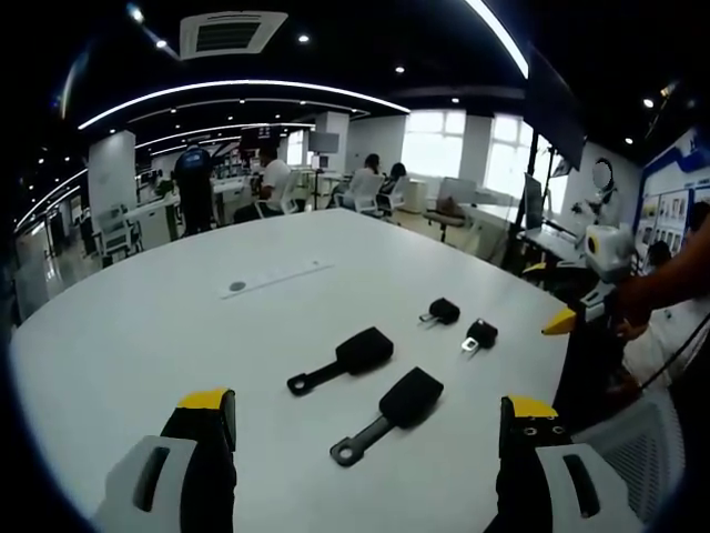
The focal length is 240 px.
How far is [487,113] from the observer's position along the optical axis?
11.381ft

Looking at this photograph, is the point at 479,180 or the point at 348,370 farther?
the point at 479,180

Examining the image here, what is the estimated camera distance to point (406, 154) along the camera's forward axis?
17.089 feet

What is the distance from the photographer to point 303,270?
580mm

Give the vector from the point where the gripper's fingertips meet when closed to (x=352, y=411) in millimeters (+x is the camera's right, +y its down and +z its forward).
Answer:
(-20, 99, 148)

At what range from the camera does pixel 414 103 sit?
4.45 m

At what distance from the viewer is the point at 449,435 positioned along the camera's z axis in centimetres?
23.4

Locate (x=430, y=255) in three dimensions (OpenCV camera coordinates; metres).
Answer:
(0.215, -0.096, 0.748)

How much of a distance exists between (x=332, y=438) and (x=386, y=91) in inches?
246.72

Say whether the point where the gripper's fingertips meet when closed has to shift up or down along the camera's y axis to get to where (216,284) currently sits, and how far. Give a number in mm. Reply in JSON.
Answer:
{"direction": "up", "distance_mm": 60}

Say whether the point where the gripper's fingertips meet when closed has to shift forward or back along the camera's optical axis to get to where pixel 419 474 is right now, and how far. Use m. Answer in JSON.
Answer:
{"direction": "forward", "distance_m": 0.075}

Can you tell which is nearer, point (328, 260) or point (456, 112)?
point (328, 260)

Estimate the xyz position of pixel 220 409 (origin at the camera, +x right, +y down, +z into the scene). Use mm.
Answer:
(-59, 51, 73)

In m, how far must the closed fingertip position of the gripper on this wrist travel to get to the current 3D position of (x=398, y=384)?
0.17

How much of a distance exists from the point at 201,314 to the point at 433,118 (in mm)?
6024

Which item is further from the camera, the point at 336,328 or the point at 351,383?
the point at 336,328

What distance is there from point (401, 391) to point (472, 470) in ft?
0.46

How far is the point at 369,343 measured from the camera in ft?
1.10

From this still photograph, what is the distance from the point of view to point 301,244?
0.73 m

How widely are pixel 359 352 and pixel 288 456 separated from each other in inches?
6.78

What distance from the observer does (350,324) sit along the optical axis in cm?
41.4

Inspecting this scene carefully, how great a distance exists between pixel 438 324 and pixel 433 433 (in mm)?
228

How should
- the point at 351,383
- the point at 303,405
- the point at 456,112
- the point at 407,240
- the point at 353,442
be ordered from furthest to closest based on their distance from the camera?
the point at 456,112
the point at 407,240
the point at 351,383
the point at 303,405
the point at 353,442

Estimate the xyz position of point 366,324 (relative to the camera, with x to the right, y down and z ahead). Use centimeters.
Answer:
(0.2, 7.1, 41.8)

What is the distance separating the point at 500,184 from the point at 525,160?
0.79 metres

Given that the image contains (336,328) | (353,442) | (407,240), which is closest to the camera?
(353,442)

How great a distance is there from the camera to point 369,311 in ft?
1.49
